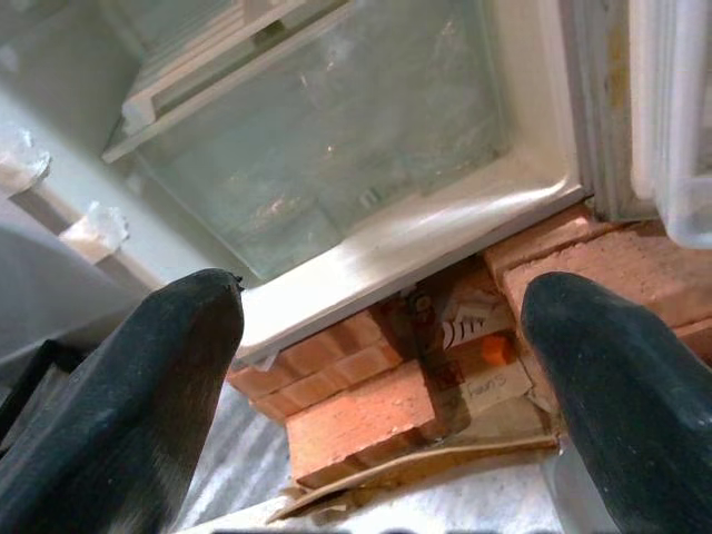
which of point (694, 240) and point (437, 43) does the camera see from farther away
=> Point (437, 43) is the farther one.
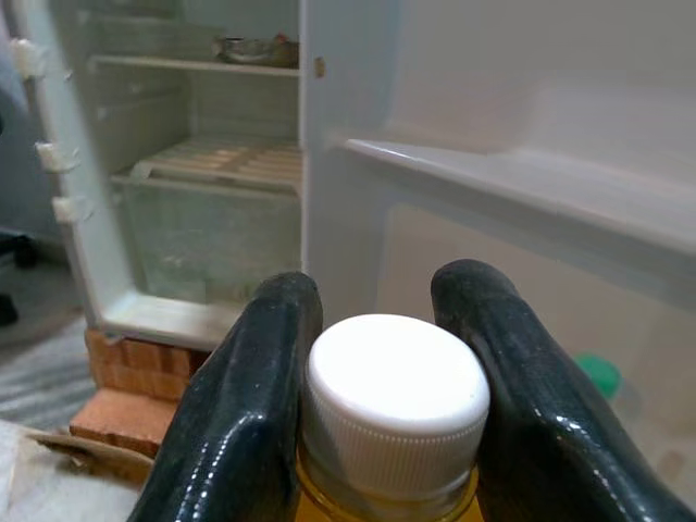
which of point (444, 188) and point (388, 70) does the camera see from farther away
=> Point (388, 70) is the farther one.
